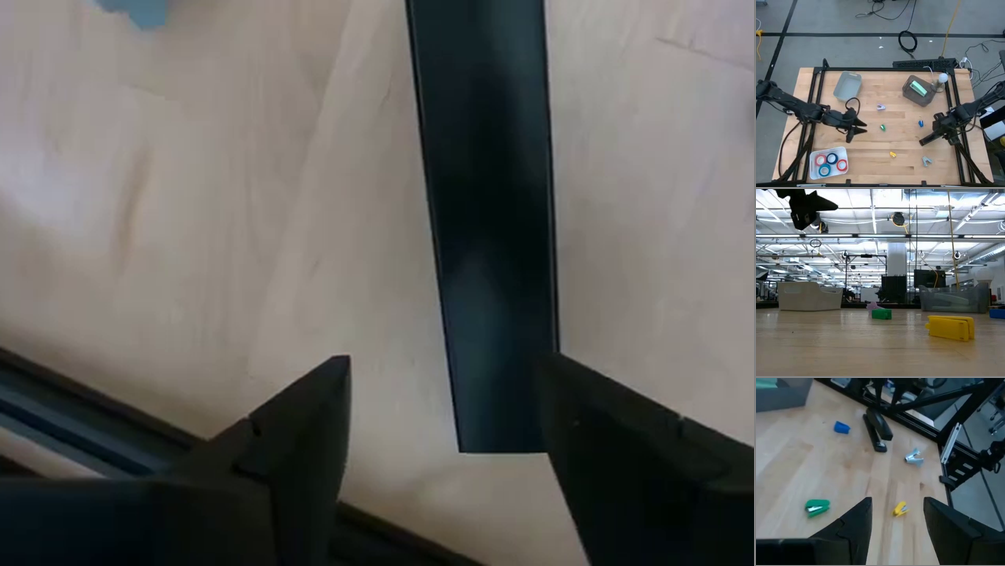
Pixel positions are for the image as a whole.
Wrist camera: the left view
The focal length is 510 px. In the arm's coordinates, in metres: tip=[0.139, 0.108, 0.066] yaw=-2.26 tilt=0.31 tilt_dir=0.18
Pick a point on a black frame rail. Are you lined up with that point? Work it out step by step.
Black frame rail: at (30, 411)
Going straight down, the gripper lands at: (456, 343)
Error right in the picture ~ -0.174 m
Error up in the picture ~ -0.047 m
Picture right, in the arm's axes = (cos(yaw), sin(yaw)) = (cos(-2.26), sin(-2.26)) = (-0.636, -0.772)
Picture up, in the arm's axes = (-sin(yaw), cos(yaw)) = (0.772, -0.636)
Move = error right * picture right + error up * picture up = -0.174 * (-0.636, -0.772) + (-0.047) * (0.772, -0.636) = (0.074, 0.164) m
Goal = tip + move = (0.139, 0.108) + (0.074, 0.164) = (0.213, 0.272) m
Distance to move = sqrt(0.074**2 + 0.164**2) = 0.180 m
Lined up (within 0.02 m)? 0.180 >= 0.02, so no
